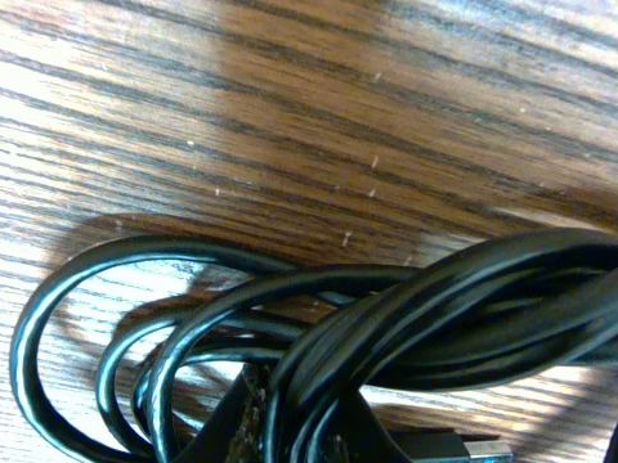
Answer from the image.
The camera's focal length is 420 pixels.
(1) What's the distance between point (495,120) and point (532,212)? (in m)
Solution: The segment joining point (495,120) and point (532,212) has a length of 0.019 m.
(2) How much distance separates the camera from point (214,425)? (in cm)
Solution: Point (214,425) appears at a camera distance of 6.3 cm.
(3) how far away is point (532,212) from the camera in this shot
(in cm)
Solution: Measured from the camera, point (532,212) is 7.4 cm away.
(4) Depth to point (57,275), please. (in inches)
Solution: Relative to the camera, point (57,275) sits at a depth of 3.0 in.
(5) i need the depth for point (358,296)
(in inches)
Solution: The distance from the camera to point (358,296) is 3.0 in.
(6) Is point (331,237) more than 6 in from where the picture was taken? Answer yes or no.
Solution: No.
